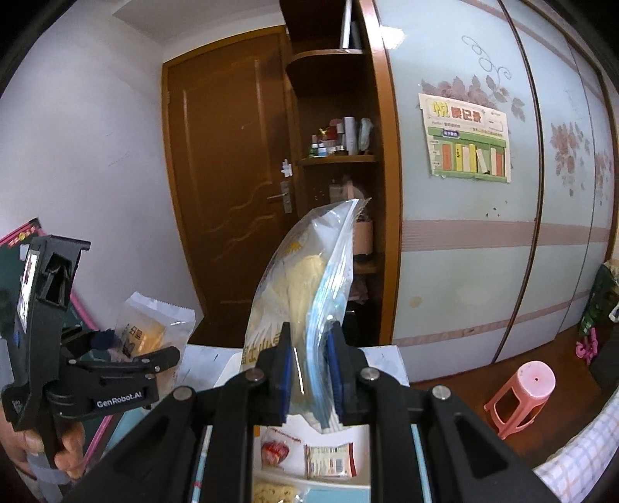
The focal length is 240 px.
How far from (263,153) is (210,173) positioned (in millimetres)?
367

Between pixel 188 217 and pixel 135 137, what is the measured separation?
2.193 ft

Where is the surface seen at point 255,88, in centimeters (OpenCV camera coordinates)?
(-31.9, -104.7, 107.9)

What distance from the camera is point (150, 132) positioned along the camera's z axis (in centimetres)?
104.3

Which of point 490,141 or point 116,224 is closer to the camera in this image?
point 490,141

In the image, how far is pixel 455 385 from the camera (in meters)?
1.006

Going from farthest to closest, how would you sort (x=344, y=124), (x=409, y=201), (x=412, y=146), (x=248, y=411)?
(x=344, y=124), (x=409, y=201), (x=412, y=146), (x=248, y=411)

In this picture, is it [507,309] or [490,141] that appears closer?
[490,141]

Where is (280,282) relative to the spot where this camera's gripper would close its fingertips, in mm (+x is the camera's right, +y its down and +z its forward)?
(-18, -27, 3)

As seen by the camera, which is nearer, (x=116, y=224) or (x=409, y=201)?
(x=409, y=201)

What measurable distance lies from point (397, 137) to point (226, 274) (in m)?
1.376

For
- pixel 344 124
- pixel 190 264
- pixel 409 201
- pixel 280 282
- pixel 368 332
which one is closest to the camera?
pixel 280 282

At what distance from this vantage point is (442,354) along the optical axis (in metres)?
1.000

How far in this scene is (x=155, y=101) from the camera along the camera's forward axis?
1004mm

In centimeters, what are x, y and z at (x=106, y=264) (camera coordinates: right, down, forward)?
(-97.5, -1.0, 82.3)

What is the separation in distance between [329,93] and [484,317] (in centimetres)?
140.5

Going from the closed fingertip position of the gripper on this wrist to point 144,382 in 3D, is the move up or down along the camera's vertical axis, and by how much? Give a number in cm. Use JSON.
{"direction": "down", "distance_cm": 3.8}

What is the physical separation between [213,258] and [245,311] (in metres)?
0.460

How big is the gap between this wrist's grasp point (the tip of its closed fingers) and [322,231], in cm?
5.7

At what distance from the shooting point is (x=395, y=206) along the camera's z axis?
0.709 meters

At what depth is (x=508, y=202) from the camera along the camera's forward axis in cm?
67.5

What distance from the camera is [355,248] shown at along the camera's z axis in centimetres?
95.4

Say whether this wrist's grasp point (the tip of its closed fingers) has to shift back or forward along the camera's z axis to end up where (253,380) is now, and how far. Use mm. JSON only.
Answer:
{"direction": "back", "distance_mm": 56}

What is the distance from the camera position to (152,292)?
1165 mm

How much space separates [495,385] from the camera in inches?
35.68

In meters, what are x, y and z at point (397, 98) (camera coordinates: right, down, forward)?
(0.280, -0.536, 0.577)

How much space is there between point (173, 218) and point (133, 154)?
21.57 inches
